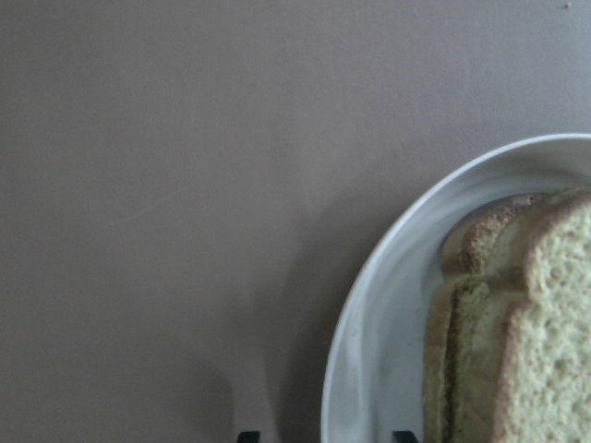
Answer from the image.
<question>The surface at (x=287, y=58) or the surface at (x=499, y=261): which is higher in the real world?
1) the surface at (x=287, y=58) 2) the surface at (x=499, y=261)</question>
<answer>2</answer>
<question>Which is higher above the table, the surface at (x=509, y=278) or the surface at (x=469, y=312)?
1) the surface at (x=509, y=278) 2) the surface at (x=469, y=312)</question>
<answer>1</answer>
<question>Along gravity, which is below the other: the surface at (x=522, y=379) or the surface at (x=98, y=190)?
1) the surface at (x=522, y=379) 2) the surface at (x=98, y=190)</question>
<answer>2</answer>
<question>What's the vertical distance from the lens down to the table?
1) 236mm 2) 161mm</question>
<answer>2</answer>
